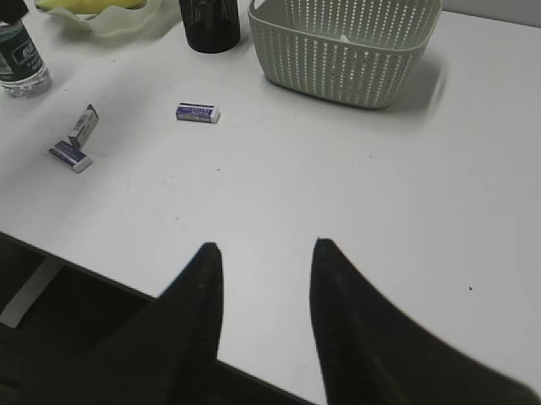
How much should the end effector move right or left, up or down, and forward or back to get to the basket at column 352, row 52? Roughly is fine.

Move 93 mm right, 22 mm up and 347 mm forward.

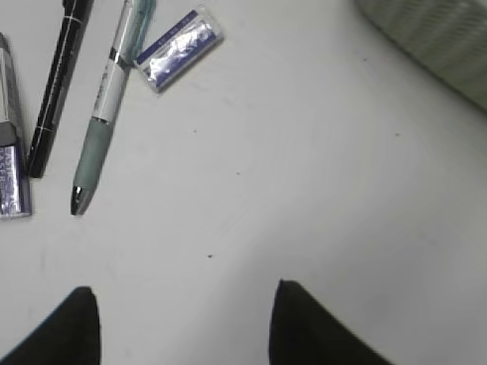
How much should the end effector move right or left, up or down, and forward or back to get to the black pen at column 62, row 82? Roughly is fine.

Move 65 mm left, 31 mm up and 178 mm forward.

